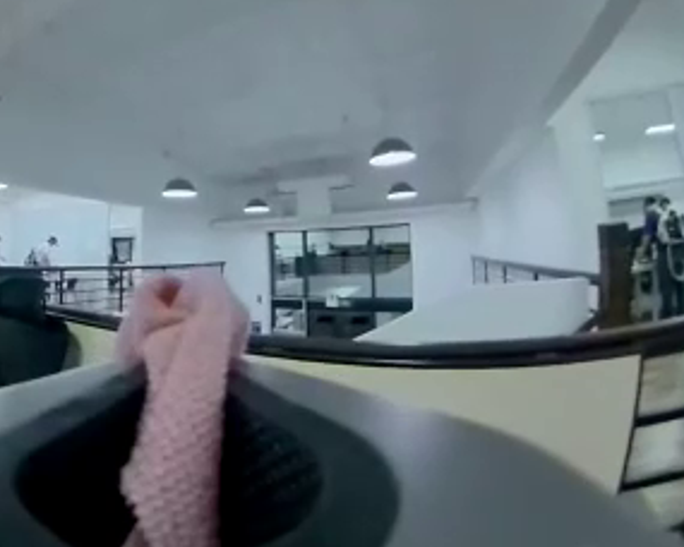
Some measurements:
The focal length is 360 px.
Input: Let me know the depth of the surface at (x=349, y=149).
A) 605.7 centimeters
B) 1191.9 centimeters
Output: A)
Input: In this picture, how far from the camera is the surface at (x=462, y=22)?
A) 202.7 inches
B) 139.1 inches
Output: B)
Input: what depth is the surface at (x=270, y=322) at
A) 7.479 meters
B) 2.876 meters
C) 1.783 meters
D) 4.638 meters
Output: A)
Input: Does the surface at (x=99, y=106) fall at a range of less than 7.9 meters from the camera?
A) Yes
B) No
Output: A)
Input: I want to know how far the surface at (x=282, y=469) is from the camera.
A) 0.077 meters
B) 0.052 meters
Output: A)
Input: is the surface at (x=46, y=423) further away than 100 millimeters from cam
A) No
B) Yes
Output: A)
